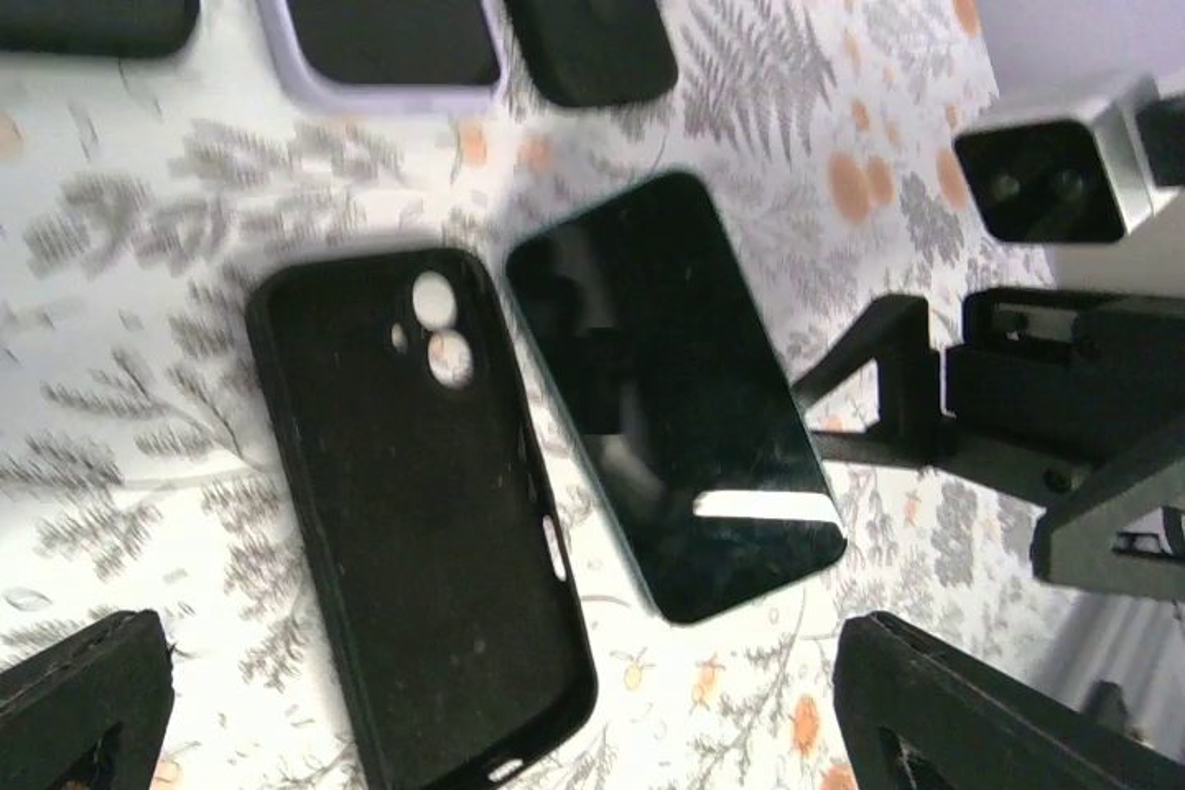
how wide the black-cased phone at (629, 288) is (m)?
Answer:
Something like 0.070m.
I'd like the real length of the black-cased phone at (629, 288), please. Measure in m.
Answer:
It comes to about 0.143m.
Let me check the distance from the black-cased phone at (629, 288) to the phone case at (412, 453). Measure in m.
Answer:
Roughly 0.089m.
